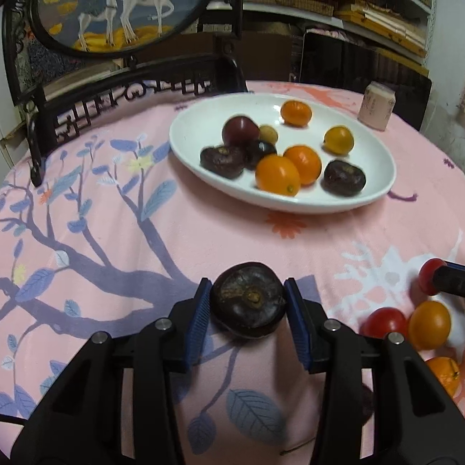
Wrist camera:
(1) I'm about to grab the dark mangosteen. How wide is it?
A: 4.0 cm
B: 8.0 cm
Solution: A
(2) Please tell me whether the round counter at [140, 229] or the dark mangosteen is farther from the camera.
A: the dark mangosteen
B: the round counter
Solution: B
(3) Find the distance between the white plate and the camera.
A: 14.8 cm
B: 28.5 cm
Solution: A
